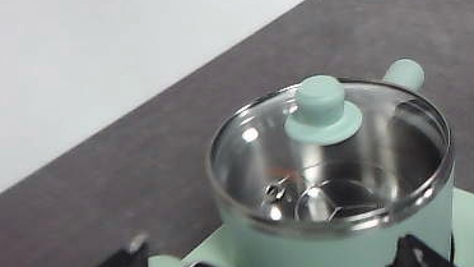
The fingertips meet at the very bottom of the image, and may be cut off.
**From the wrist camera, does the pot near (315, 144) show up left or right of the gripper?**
Right

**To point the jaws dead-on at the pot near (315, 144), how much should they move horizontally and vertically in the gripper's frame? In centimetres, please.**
Right: 2.7 centimeters / down: 7.8 centimeters

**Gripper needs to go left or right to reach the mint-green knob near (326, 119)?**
Right

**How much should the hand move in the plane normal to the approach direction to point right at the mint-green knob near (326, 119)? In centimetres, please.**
Right: 3.3 centimeters / down: 5.7 centimeters

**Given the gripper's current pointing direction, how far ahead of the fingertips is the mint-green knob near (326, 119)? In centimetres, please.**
23.3 centimeters

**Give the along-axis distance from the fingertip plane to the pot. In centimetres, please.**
24.2 centimeters

